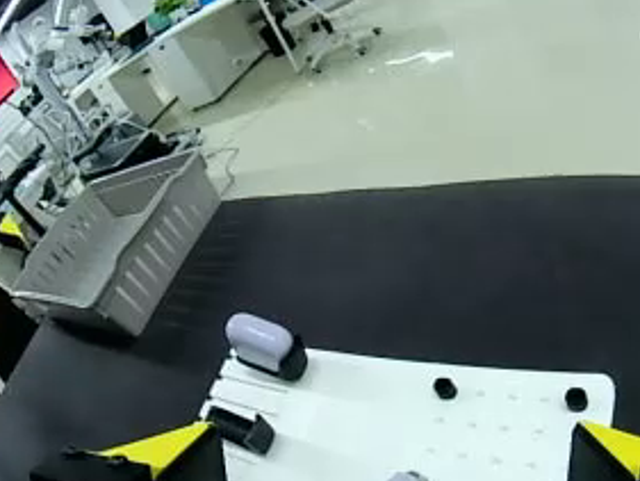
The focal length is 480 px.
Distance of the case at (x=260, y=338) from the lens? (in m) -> 0.320 m.
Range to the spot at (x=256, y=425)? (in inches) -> 11.7 in.
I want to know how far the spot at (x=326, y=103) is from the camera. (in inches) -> 107.6 in.
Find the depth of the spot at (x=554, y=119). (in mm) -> 1637 mm.
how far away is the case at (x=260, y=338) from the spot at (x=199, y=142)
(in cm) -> 316.3 cm.
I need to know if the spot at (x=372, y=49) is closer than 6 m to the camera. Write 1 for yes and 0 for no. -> 1
